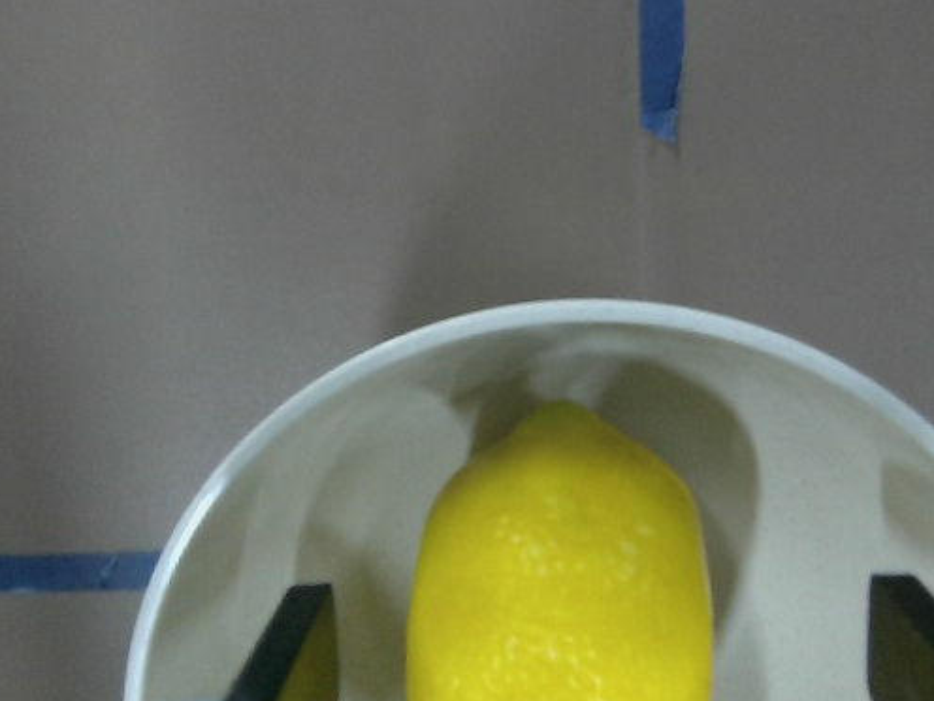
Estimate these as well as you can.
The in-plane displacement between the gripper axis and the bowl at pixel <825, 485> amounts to 0.056 meters right and 0.007 meters up.
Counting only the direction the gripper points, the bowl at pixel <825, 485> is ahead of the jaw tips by 0.043 meters.
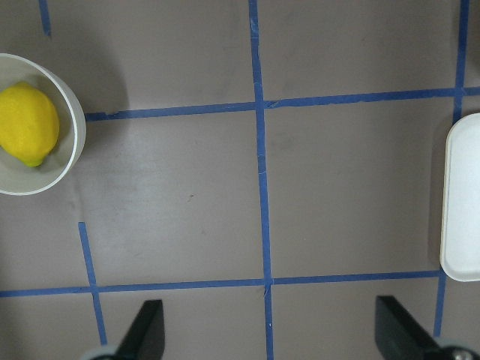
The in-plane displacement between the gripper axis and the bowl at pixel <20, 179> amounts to 0.277 meters left and 0.033 meters up.
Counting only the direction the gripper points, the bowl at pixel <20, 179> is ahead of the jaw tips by 0.254 meters.
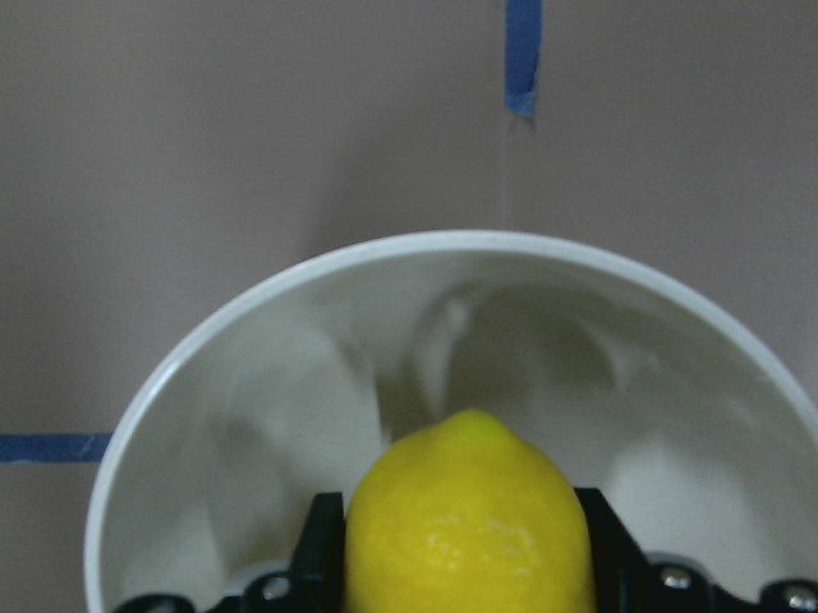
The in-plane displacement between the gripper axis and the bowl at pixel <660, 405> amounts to 0.063 meters right and 0.027 meters up.
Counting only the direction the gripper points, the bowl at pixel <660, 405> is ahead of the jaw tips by 0.021 meters.
